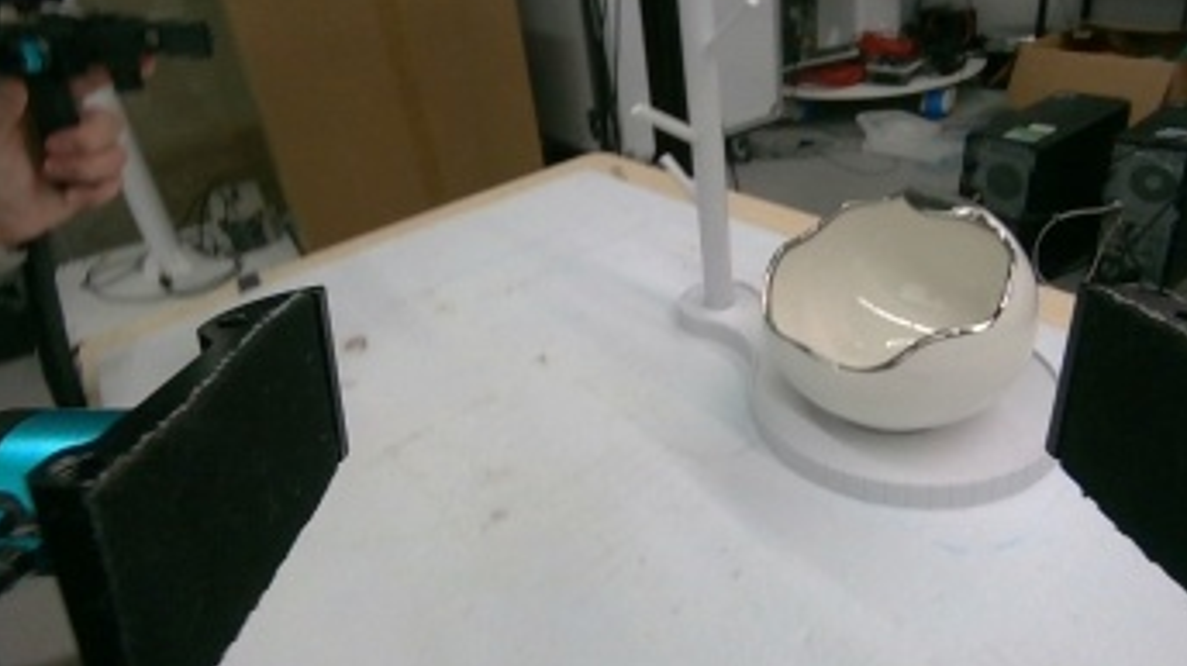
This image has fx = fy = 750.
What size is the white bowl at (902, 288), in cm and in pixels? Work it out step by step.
True size: about 12.7 cm
Edge pixels: (764, 314), (1036, 314)
Size in the image = 1036 - 764 = 272 px
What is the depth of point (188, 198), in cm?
263.3
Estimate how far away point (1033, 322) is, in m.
0.35
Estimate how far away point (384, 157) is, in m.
2.05
